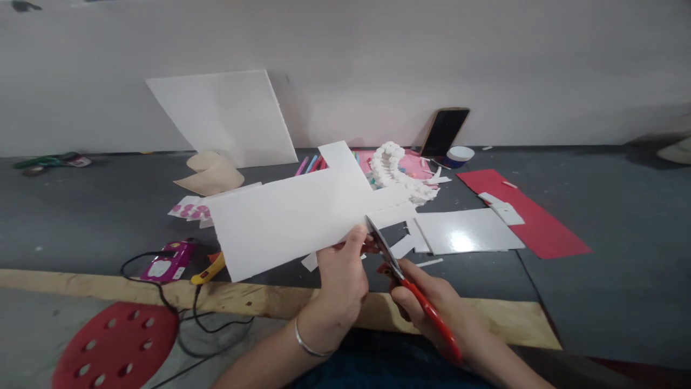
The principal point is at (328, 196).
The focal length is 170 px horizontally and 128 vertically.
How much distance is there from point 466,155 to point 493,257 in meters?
0.334

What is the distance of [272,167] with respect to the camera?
618 mm

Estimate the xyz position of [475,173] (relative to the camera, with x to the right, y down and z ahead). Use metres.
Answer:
(0.407, -0.085, 0.485)

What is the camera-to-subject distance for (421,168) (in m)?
0.508

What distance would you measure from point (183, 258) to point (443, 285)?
480 millimetres

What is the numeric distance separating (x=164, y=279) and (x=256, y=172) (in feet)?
1.424

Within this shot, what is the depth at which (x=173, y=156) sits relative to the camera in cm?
65.5

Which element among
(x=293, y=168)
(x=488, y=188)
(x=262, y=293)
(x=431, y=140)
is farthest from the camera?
(x=293, y=168)

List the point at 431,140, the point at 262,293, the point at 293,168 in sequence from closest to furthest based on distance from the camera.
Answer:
1. the point at 262,293
2. the point at 431,140
3. the point at 293,168

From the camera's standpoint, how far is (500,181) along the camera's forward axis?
46.2 centimetres

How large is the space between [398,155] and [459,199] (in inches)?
8.70

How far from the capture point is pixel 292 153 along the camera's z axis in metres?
0.535

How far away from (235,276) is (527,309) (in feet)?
1.554

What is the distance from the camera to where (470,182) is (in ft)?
1.530

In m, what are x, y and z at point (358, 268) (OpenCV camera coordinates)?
(0.035, 0.110, 0.202)

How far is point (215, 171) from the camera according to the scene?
0.437 meters

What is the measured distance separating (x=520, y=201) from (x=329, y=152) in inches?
19.79

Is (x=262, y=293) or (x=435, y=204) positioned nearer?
(x=262, y=293)

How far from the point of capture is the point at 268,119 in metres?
0.456

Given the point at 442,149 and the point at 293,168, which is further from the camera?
the point at 293,168

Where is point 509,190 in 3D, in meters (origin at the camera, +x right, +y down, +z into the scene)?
(0.458, -0.022, 0.443)

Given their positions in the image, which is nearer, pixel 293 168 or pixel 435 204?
pixel 435 204

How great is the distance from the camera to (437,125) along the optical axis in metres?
0.464
